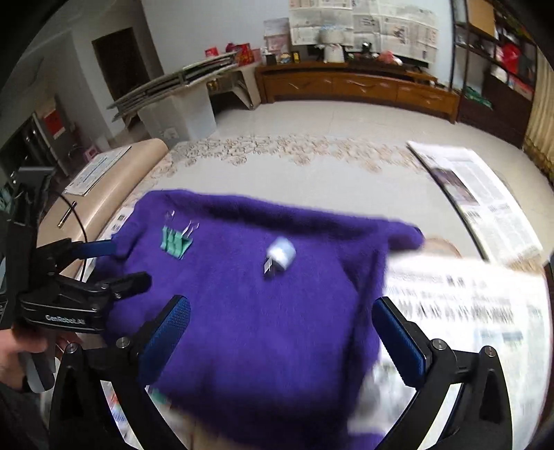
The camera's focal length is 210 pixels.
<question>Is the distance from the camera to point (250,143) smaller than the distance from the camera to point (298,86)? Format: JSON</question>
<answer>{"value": true}</answer>
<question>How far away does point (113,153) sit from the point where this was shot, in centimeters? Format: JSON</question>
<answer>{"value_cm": 44.4}</answer>
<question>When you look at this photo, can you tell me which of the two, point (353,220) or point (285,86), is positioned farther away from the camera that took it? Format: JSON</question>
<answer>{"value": "point (285,86)"}</answer>
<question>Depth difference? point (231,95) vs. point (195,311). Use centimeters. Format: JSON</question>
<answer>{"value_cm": 154.2}</answer>
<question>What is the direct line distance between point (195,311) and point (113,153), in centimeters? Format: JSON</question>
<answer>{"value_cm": 57.1}</answer>
